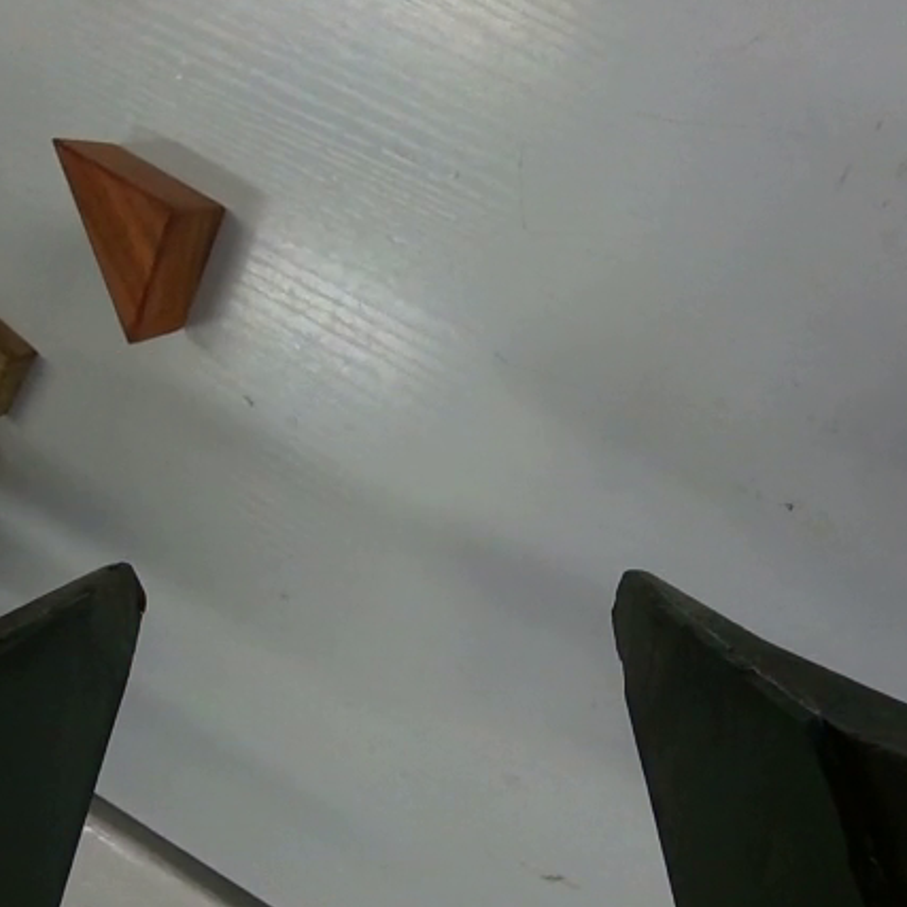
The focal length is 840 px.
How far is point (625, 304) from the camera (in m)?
0.22
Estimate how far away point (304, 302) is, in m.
0.25
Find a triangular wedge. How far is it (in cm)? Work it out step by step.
Position in the image: (143, 236)
Edges: (92, 244), (211, 199)
Apparent size = sqrt((211 - 92)^2 + (244 - 199)^2) = 127 px
Real size ≈ 3.6 cm
Distance = focal length * real size / apparent size = 840 * 3.6 / 127 = 23.8 cm
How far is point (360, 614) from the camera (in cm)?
28.2
